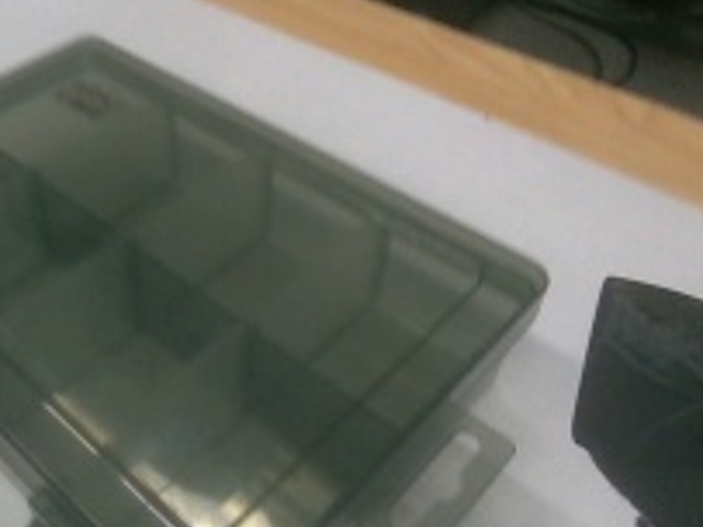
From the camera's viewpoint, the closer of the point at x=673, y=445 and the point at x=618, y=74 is the point at x=673, y=445.
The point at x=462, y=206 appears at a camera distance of 0.306 m.
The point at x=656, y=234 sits 0.303 m from the camera.
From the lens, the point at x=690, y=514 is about 0.079 m away.
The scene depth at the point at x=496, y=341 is 0.202 m.
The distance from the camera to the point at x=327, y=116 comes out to 0.343 m.
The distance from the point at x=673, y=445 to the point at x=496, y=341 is 0.121 m.
